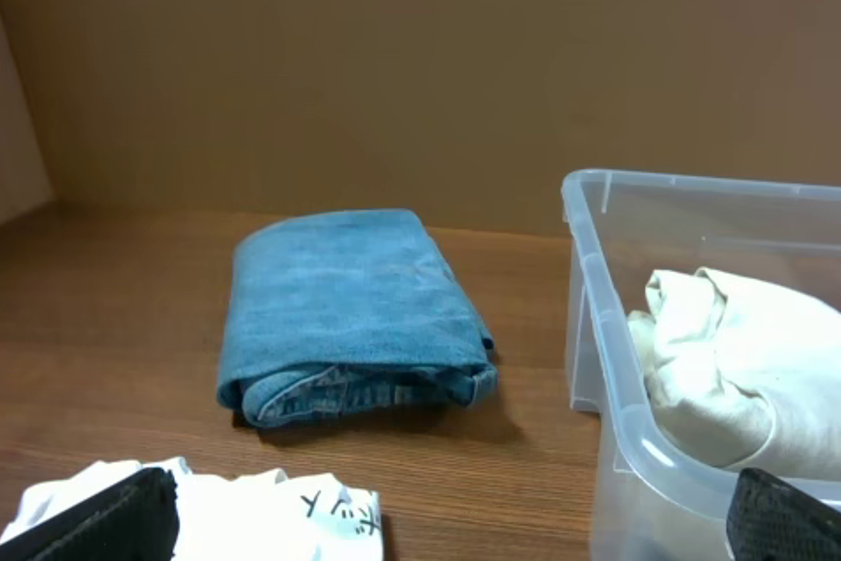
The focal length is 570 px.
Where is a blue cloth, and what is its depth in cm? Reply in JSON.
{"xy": [357, 334], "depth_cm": 35.4}
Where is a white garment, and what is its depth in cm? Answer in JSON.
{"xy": [277, 547], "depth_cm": 24.3}
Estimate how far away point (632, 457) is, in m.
0.164
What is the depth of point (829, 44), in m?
0.499
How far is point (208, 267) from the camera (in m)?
0.523
